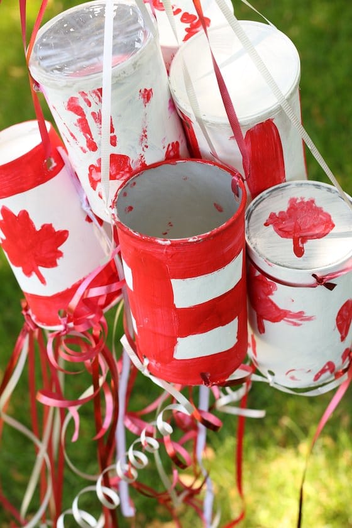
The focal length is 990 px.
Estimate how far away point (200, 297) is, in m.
0.733
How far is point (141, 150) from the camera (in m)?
0.756
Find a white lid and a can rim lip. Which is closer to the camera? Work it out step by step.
White lid: at (235, 71), depth: about 78.5 cm
Can rim lip: at (188, 238), depth: about 69.2 cm
Comparison: 69.2 < 78.5
Closer to the camera: can rim lip
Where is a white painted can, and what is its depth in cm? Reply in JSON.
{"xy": [246, 102], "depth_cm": 75.1}
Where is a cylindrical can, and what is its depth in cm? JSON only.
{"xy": [185, 269], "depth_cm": 71.1}
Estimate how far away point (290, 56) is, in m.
0.777
